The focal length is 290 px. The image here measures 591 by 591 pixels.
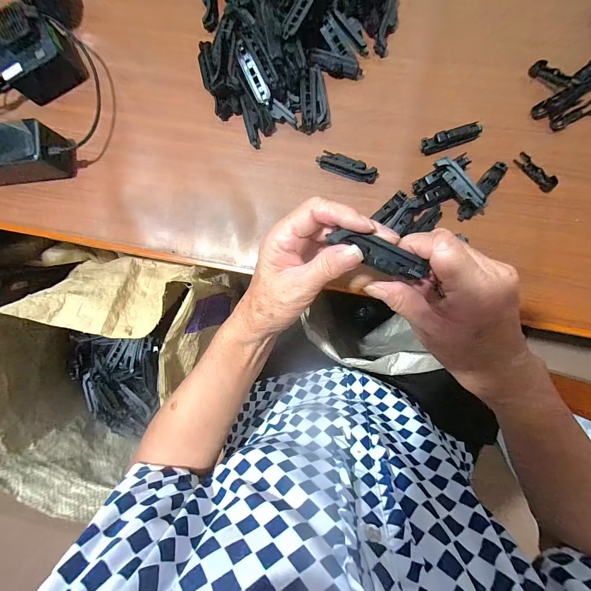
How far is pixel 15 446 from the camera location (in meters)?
0.40

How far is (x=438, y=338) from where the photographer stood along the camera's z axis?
0.652ft

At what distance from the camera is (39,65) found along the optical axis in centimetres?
36.1

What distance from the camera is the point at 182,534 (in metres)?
0.21

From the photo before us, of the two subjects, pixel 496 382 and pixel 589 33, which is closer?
pixel 496 382

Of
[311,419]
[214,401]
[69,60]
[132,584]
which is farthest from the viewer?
[69,60]

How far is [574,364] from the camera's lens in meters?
0.99

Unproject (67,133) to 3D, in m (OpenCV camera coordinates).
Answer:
(-0.310, -0.221, 0.394)

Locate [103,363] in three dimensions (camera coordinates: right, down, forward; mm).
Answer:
(-321, 114, 484)

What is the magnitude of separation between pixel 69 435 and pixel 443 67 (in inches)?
29.85

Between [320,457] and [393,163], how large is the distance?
1.145ft

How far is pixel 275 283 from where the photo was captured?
213mm

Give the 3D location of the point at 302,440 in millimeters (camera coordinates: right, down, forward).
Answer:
(8, 156, 312)

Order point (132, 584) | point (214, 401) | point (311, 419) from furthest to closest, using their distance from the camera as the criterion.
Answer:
point (311, 419)
point (214, 401)
point (132, 584)

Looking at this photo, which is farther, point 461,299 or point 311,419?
point 311,419

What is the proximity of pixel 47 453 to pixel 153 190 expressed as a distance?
0.42 meters

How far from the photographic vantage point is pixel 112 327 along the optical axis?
396mm

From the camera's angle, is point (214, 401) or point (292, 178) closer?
point (214, 401)

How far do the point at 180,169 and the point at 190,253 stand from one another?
11.4cm

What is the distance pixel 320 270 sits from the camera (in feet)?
0.66

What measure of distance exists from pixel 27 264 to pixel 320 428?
3.205 ft

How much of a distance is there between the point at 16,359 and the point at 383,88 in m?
0.64

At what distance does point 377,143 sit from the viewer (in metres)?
0.37
